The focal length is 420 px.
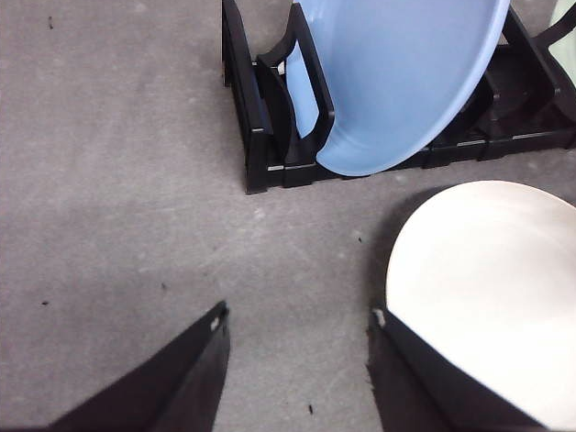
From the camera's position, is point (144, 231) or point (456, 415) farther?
point (144, 231)

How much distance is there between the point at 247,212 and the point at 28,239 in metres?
0.149

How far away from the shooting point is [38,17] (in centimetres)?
37.5

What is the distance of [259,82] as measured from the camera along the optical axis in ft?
1.140

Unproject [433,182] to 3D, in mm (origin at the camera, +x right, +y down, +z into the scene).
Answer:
(125, -28, 354)

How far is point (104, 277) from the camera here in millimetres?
285

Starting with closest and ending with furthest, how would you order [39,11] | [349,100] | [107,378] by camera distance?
[107,378] < [349,100] < [39,11]

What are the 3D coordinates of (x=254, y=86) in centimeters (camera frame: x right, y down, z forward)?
(-2.2, -8.5, 27.3)

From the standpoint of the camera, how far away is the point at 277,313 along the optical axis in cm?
29.0

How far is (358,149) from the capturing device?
11.88 inches

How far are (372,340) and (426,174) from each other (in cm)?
27.3

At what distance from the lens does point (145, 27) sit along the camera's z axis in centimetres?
38.6

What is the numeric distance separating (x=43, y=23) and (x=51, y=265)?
0.229 m

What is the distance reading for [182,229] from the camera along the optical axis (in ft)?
1.007

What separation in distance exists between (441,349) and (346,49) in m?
0.236

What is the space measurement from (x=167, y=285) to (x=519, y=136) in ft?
1.024

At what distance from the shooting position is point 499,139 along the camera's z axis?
0.348 m

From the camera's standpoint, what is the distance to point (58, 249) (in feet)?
0.950

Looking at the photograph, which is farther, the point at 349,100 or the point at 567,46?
the point at 567,46

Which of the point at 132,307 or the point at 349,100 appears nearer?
the point at 132,307

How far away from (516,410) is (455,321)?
24.1 centimetres

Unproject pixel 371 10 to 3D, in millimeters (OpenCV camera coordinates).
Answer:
(61, -151, 306)

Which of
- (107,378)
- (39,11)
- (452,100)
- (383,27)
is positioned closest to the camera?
(452,100)
